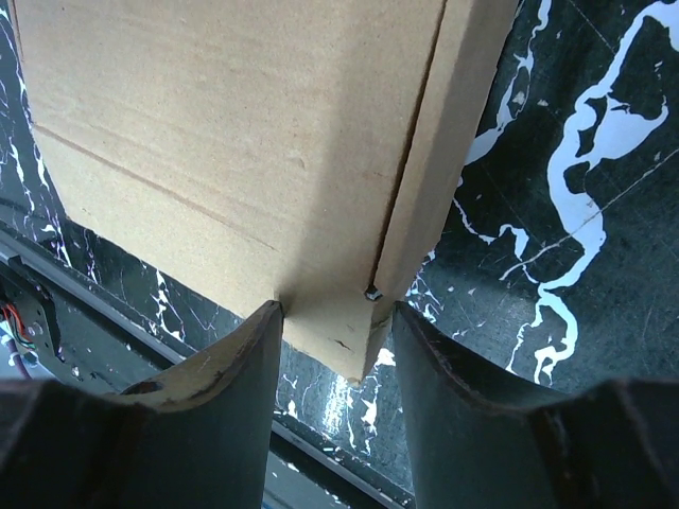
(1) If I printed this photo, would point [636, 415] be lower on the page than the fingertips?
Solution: Yes.
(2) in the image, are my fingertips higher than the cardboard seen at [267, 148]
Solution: No.
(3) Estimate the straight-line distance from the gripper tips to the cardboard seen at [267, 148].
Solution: 2.5 in.
